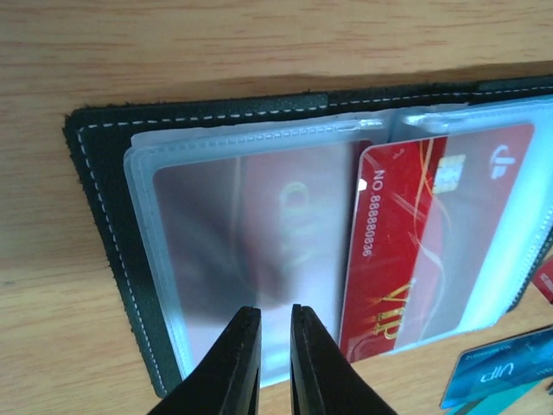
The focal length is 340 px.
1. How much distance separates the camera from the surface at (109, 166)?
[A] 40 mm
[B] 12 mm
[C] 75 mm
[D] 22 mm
[C] 75 mm
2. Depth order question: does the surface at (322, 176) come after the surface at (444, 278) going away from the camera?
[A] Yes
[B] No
[B] No
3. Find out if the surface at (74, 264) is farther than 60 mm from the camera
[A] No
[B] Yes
[B] Yes
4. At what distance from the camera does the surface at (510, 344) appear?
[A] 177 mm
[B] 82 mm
[A] 177 mm
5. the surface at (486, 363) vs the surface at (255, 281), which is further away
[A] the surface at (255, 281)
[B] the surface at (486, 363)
[B] the surface at (486, 363)
